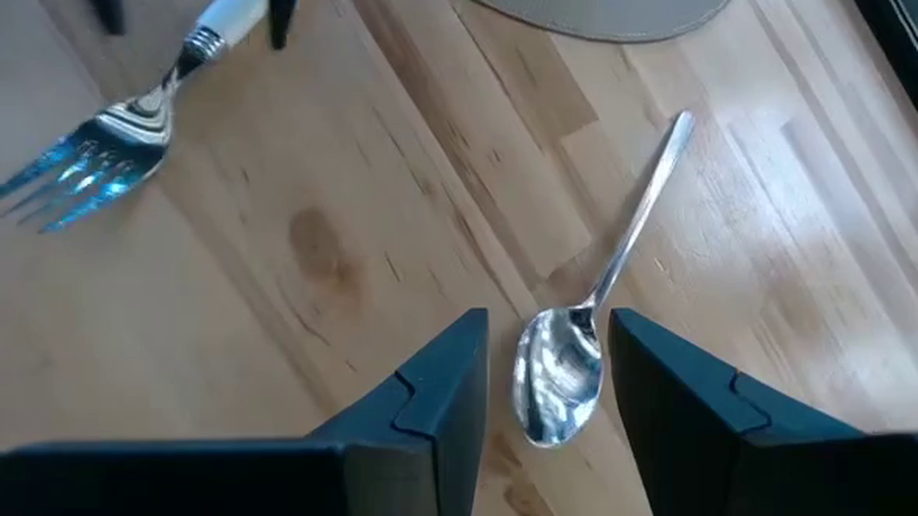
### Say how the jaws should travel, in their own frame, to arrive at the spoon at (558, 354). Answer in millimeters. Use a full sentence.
Move the gripper 10 mm to the right, 57 mm down and 77 mm forward.

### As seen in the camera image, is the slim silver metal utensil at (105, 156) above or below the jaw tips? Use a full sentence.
The slim silver metal utensil at (105, 156) appears above the jaw tips in the camera image.

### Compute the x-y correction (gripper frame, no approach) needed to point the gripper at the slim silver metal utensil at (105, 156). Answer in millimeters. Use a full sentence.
It's 139 mm to the left and 25 mm up in the gripper's frame.

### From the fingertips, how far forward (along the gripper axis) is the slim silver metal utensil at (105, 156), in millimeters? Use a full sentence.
The along-axis distance from the fingertips to the slim silver metal utensil at (105, 156) works out to 63 mm.

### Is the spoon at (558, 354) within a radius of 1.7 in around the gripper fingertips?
No.

